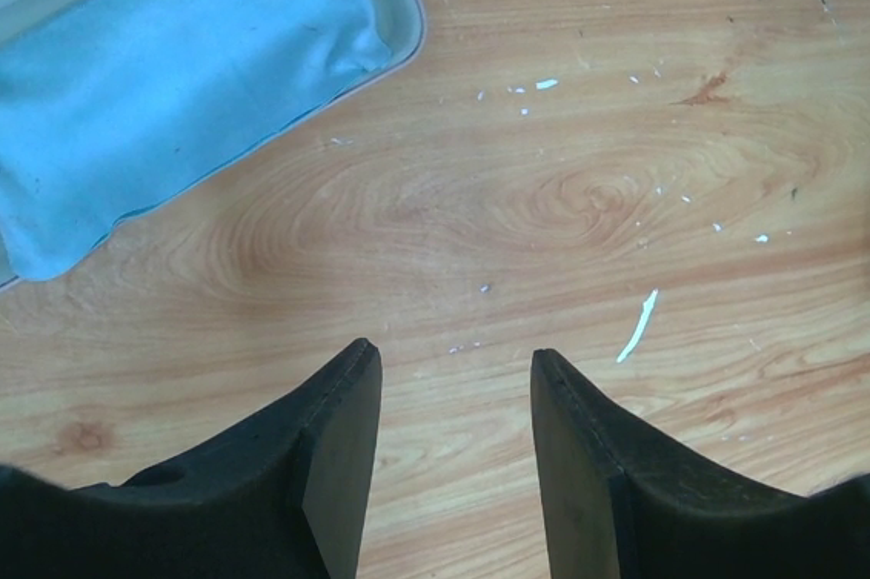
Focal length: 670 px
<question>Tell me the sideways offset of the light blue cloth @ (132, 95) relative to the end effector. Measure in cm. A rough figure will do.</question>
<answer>About 9 cm to the left, I think.</answer>
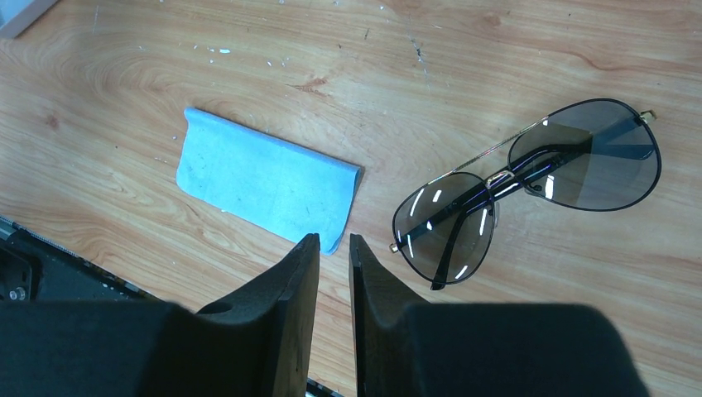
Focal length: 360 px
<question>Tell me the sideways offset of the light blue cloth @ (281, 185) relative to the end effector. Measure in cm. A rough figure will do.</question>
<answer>About 4 cm to the left, I think.</answer>
